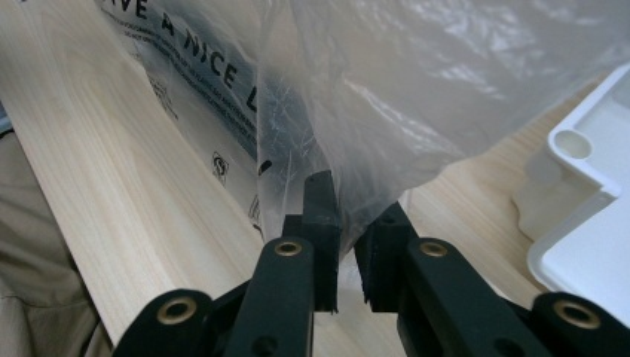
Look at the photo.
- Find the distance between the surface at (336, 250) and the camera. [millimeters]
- 79 millimeters
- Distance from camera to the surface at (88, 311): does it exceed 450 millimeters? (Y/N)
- N
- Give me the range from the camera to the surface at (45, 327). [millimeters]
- 220 millimeters
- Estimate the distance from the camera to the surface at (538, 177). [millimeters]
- 159 millimeters
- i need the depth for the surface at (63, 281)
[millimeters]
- 253 millimeters
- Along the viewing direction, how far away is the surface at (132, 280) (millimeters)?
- 201 millimeters
